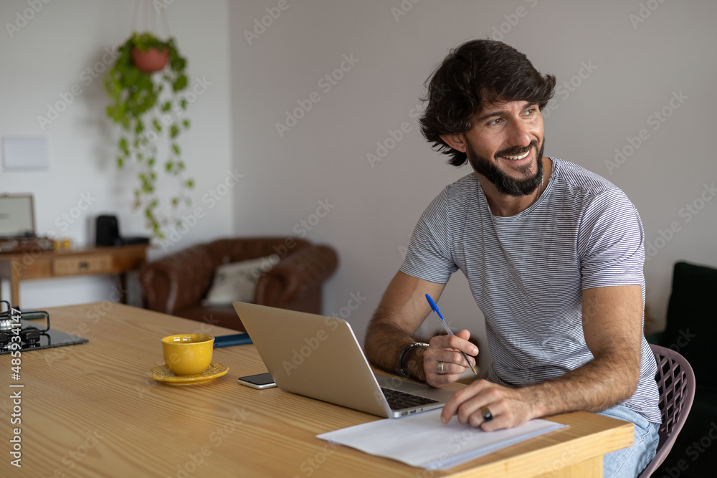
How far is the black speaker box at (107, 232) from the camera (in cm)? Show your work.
Edge pixels: (107, 214), (107, 246)
Physical span parallel to the image plane: about 20.7 cm
Span in the image = 246 - 214 = 32 px
Focal length: about 700 px
Distance from the camera = focal length * physical span / span in the image = 700 * 20.7 / 32 = 452.8 cm
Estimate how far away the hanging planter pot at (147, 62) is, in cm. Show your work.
Edge pixels: (132, 60), (168, 60)
Physical span parallel to the image plane: about 22.9 cm
Span in the image = 168 - 132 = 36 px
Distance from the camera = focal length * physical span / span in the image = 700 * 22.9 / 36 = 445.3 cm
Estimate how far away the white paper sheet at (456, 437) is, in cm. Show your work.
Edge pixels: (319, 434), (543, 434)
Physical span parallel to the image plane: about 30.7 cm
Span in the image = 543 - 319 = 224 px
Distance from the camera = focal length * physical span / span in the image = 700 * 30.7 / 224 = 95.9 cm
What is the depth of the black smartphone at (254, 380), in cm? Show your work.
Edge pixels: (239, 383), (272, 377)
Physical span parallel to the image plane: about 6.3 cm
Span in the image = sqrt((272 - 239)^2 + (383 - 377)^2) = 34 px
Distance from the camera = focal length * physical span / span in the image = 700 * 6.3 / 34 = 129.7 cm
